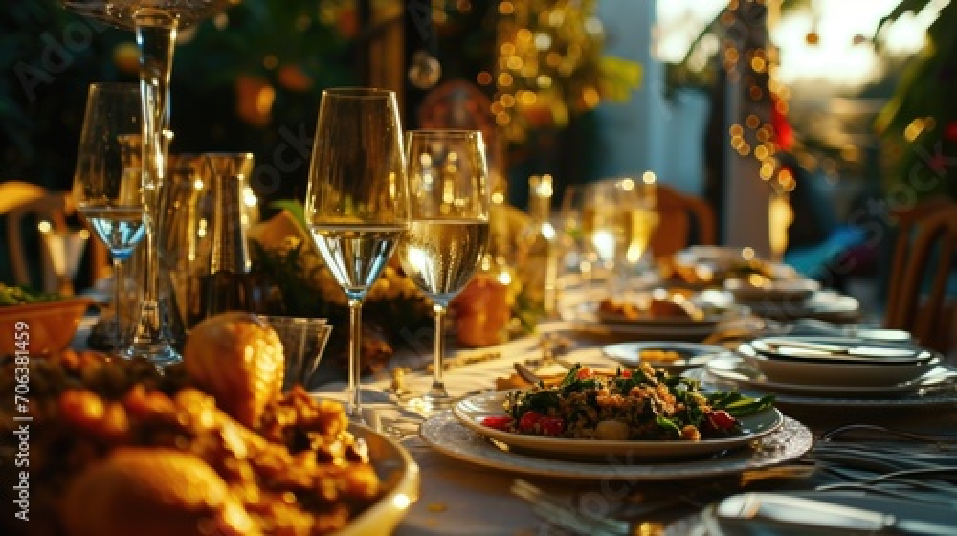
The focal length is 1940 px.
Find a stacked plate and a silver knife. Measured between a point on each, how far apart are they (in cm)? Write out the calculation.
Stacked plate: at (829, 366), depth ~ 174.4 cm
Silver knife: at (843, 351), depth ~ 181.4 cm
Offset in the image plane ~ 2.7 cm
Depth offset = 181.4 - 174.4 = 7.0 cm
Total distance = sqrt(offset in the image plane**2 + depth offset**2) = sqrt(2.7**2 + 7.0**2) = 7.5 cm
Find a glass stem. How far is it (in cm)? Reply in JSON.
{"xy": [155, 161], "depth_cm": 181.4}
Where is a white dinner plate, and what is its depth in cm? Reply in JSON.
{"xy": [615, 466], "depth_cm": 138.9}
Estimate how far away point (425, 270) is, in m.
1.70
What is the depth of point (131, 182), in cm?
188.5
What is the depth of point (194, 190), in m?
2.02
